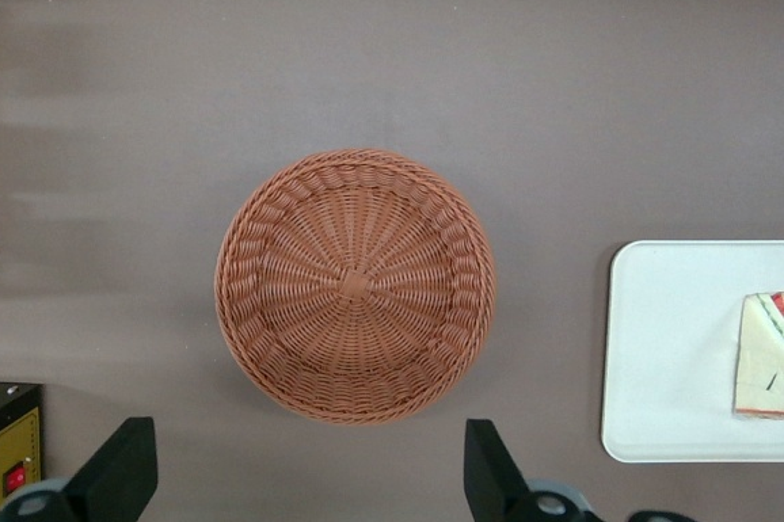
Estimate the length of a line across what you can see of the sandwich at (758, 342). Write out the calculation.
Physical size ≈ 14.2 cm
Endpoints: (758, 293), (758, 416)
Size in the image = 416 - 293 = 123 px
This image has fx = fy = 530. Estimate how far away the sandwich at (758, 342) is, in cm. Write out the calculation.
Distance from the camera = focal length × physical size / size in the image = 530 × 14.2 / 123 = 61.2 cm
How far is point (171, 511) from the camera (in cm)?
63.5
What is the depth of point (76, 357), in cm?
61.3
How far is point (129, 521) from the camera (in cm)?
13.2
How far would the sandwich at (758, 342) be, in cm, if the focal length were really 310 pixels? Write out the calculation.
Distance from the camera = focal length × physical size / size in the image = 310 × 14.2 / 123 = 35.8 cm
